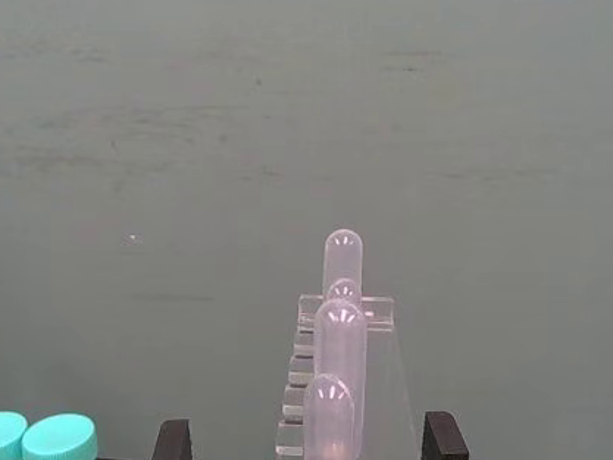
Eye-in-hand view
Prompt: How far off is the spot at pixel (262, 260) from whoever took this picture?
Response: 75.8 cm.

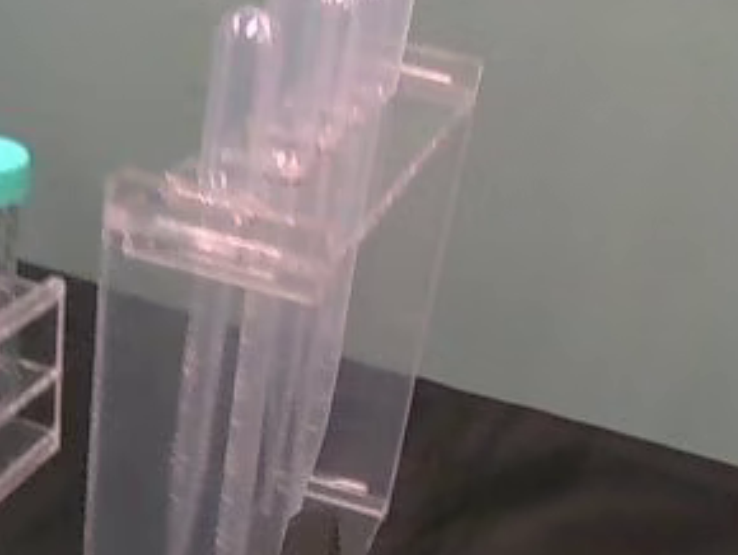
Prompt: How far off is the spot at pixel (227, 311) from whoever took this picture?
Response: 20.5 cm.

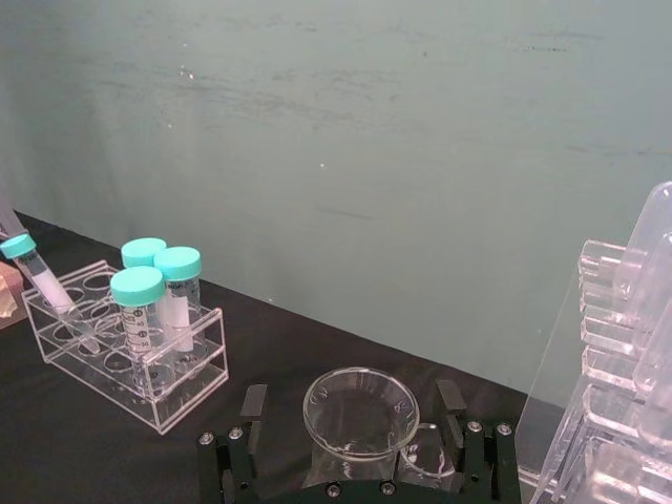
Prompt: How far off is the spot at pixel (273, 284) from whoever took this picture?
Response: 98.3 cm.

